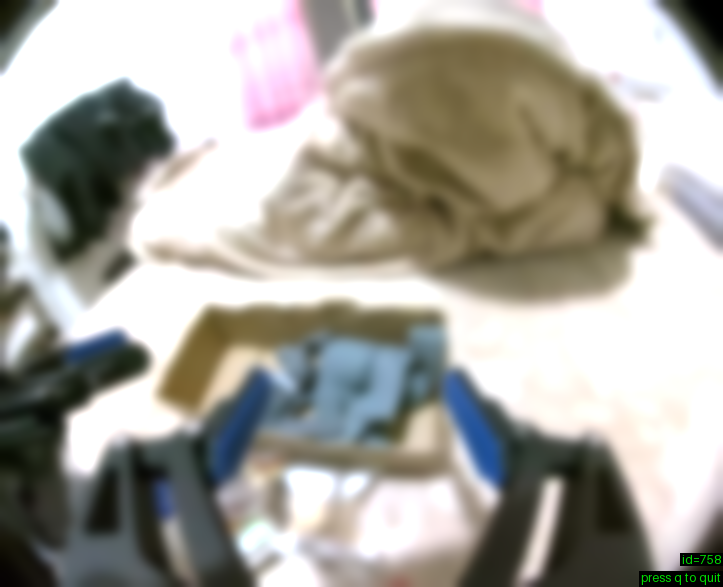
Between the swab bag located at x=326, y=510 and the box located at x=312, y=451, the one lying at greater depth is the box.
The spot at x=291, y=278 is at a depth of 0.426 m.
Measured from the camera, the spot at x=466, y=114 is 0.198 m away.
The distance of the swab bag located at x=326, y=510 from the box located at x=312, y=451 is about 0.047 m.
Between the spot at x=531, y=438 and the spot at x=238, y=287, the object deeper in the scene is the spot at x=238, y=287.
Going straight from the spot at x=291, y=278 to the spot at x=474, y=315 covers 0.272 m.
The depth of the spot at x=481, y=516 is 0.143 m.
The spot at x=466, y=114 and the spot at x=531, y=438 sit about 0.251 m from each other.
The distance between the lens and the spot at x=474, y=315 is 0.299 m.
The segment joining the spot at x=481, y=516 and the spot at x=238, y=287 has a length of 0.451 m.
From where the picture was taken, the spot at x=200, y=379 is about 0.267 m away.
